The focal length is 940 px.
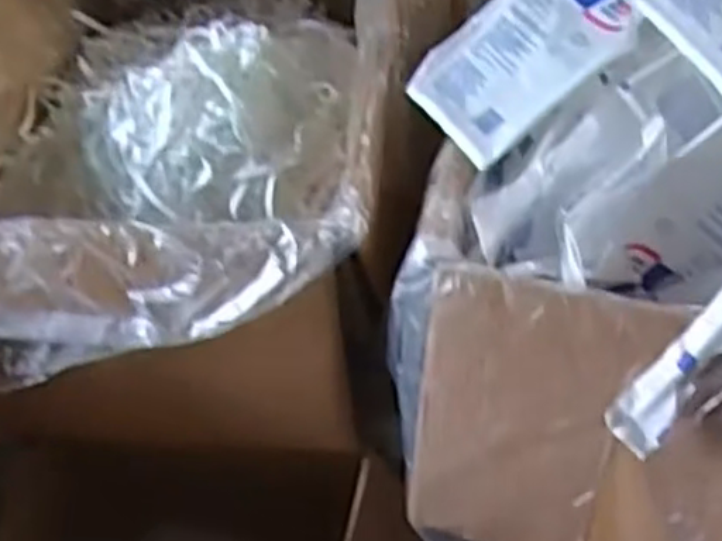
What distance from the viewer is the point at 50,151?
92.8 centimetres

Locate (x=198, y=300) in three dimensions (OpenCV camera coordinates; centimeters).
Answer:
(-11.5, 2.2, 68.9)

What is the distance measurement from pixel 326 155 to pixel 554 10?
0.249 m

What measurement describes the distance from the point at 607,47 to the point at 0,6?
0.605 meters

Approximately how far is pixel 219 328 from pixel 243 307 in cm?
2.7

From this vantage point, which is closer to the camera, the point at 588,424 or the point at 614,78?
the point at 588,424

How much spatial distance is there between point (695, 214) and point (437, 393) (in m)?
0.212

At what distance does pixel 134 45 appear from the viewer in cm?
107.0

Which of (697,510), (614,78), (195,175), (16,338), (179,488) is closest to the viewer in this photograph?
(697,510)

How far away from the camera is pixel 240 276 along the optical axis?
68.0 centimetres

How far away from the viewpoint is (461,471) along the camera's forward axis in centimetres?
64.0

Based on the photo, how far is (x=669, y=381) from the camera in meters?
0.558

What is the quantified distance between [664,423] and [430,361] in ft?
0.521

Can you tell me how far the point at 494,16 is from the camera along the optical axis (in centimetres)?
73.0

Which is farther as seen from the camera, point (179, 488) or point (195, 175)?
point (179, 488)

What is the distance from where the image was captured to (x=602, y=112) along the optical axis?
2.127 feet

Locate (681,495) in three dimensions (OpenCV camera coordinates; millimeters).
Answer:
(205, 144, 586)

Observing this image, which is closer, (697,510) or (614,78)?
(697,510)

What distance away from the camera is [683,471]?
1.900ft

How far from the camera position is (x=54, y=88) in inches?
41.72

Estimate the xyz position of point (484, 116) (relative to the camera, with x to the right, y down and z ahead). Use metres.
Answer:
(0.091, -0.114, 0.691)

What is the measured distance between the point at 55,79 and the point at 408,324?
0.608m

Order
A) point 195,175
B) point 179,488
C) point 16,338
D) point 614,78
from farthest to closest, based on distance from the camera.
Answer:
point 179,488
point 195,175
point 16,338
point 614,78
